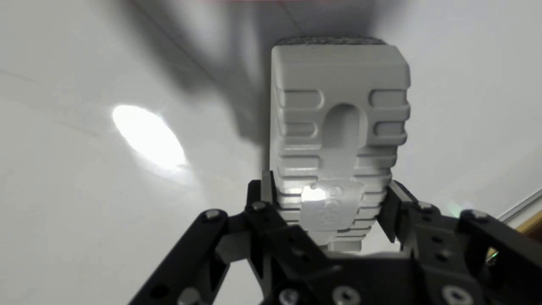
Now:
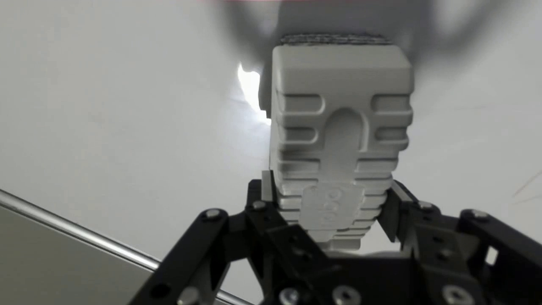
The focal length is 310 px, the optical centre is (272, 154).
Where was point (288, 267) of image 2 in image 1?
on the gripper
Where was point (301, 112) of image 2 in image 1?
moved
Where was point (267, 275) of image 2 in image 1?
on the gripper
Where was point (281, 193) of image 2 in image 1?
moved
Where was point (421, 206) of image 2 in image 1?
on the gripper
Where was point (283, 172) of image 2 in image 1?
moved
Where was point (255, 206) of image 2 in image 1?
on the gripper
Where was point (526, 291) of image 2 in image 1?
on the gripper
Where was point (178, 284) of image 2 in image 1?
on the gripper
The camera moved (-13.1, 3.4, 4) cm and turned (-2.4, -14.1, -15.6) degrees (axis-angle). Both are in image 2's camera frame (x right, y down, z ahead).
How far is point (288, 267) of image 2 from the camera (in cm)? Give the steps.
In image 1: it moves with the camera, so can't triangulate
Depth by eye ≈ 8.9 cm
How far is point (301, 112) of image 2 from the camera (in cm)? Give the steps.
In image 1: it moved, so can't triangulate
Depth by eye ≈ 12.8 cm
